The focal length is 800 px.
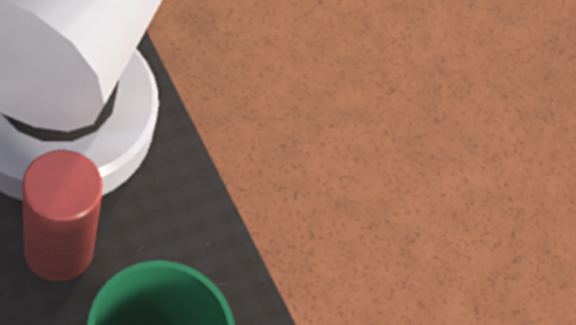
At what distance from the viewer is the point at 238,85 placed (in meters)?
1.732

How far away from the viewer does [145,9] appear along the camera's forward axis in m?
0.414

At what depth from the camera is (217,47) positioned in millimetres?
1767

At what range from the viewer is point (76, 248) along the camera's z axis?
17.18 inches

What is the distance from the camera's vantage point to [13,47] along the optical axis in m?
0.376

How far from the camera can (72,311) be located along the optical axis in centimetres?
46.6

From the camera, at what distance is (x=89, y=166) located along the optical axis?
0.417m
